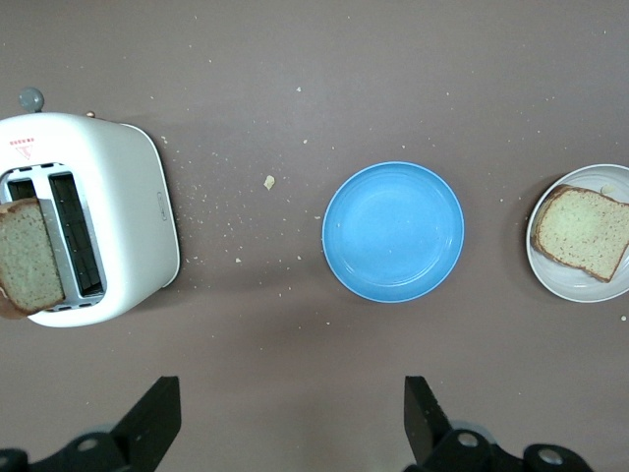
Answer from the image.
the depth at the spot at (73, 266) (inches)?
roughly 16 inches

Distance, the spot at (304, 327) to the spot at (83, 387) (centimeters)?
roughly 36 centimeters

